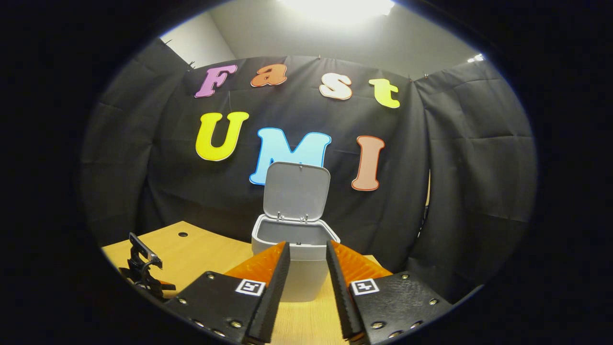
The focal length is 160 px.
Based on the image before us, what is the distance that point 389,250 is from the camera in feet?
2.269

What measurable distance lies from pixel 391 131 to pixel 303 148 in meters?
0.493

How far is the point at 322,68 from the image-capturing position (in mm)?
702

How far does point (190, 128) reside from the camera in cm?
65.0

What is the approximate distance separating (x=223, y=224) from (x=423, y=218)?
3.549ft

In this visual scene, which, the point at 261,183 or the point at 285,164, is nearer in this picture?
the point at 285,164

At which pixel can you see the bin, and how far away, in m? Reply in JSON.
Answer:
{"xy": [297, 258], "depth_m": 0.268}

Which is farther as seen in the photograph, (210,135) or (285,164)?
(210,135)

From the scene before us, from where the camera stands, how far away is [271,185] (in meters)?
0.437

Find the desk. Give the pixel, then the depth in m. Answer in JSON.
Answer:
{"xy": [201, 249], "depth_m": 0.483}

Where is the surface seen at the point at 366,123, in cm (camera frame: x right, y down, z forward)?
(29.1, -31.0, 70.2)

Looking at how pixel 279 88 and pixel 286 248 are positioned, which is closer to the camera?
pixel 286 248

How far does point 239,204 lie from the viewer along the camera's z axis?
682 millimetres

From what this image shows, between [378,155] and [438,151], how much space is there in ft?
1.171

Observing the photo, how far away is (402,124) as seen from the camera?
2.295ft

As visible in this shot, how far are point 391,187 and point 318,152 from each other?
44.2 centimetres

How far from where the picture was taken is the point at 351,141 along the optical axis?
69.6 centimetres

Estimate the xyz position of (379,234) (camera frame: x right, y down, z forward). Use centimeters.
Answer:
(38.8, 35.7, 72.8)

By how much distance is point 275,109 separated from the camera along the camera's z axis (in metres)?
0.682
